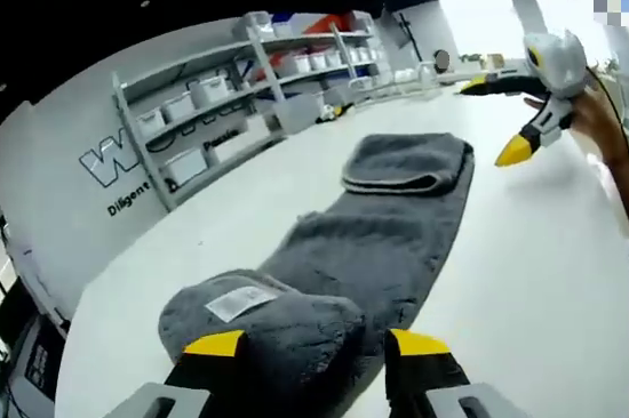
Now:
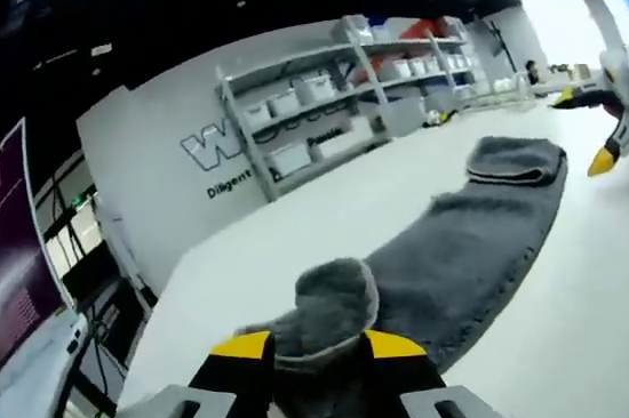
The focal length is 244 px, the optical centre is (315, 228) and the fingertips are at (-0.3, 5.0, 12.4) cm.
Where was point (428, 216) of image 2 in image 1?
[286, 247]
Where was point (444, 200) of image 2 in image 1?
[306, 224]
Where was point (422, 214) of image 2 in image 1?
[281, 243]
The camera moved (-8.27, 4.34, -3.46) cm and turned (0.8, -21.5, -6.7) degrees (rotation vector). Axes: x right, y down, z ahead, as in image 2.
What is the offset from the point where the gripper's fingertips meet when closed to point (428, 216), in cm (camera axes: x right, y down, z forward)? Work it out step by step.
In image 1: (286, 247)
Lens distortion: too large to triangulate
Depth ≈ 30.2 cm
Right of the camera ≈ 15.2 cm
Down from the camera ≈ -1.6 cm
From the fingertips = (right, down, depth) − fingertips = (15.2, -1.6, 30.2) − (-0.3, 5.0, 12.4) = (15.5, -6.6, 17.8) cm
Between the fingers? no
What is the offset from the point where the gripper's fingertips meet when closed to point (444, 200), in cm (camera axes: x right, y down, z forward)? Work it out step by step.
In image 1: (306, 224)
Lens distortion: too large to triangulate
Depth ≈ 30.1 cm
Right of the camera ≈ 17.8 cm
Down from the camera ≈ -3.9 cm
From the fingertips = (right, down, depth) − fingertips = (17.8, -3.9, 30.1) − (-0.3, 5.0, 12.4) = (18.1, -8.9, 17.7) cm
Between the fingers? no
